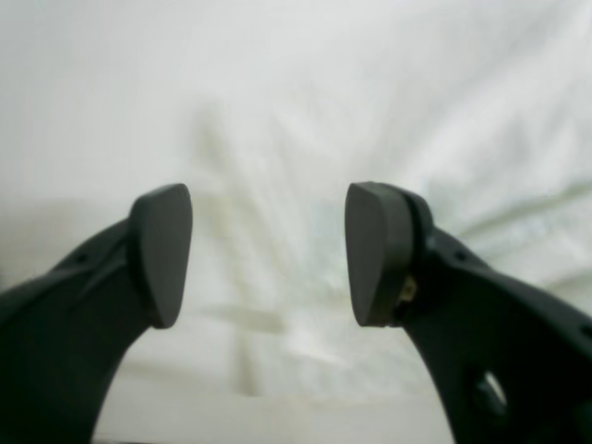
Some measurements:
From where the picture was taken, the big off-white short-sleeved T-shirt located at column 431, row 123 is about 8 inches away.
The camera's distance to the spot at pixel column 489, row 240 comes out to 8 inches.
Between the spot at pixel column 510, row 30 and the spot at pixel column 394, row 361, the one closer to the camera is the spot at pixel column 510, row 30.
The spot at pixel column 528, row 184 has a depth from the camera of 7 inches.
